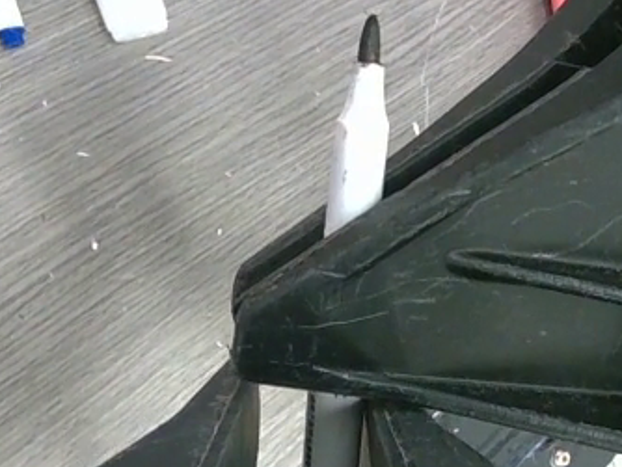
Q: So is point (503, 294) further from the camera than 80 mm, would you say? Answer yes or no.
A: yes
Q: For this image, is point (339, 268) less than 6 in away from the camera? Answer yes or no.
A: yes
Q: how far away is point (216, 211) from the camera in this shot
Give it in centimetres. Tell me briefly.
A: The camera sees point (216, 211) at a depth of 29.2 cm.
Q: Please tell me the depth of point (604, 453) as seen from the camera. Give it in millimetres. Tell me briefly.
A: The depth of point (604, 453) is 381 mm.
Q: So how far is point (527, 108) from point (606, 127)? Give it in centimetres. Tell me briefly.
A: Going straight from point (527, 108) to point (606, 127) covers 1.3 cm.
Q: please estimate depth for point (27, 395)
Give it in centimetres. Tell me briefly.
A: The depth of point (27, 395) is 25.0 cm.
